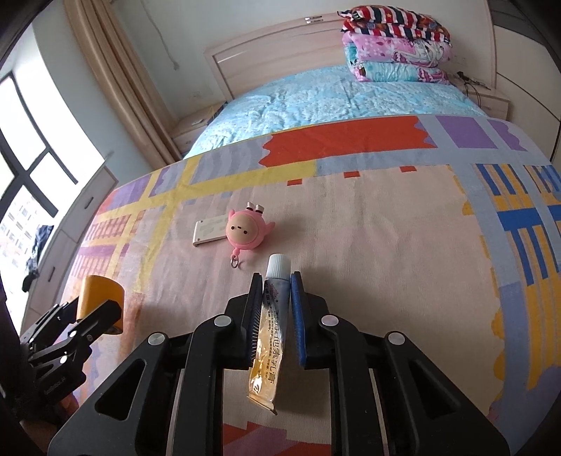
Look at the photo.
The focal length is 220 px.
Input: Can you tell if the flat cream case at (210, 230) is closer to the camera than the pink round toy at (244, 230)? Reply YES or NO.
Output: NO.
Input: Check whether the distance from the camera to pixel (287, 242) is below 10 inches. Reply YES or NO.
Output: YES.
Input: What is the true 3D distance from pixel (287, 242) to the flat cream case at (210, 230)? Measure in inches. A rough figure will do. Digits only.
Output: 3
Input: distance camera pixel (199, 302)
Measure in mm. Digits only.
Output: 151
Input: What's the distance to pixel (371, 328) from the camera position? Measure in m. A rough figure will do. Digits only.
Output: 0.10
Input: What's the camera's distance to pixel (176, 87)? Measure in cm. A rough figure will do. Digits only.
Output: 152
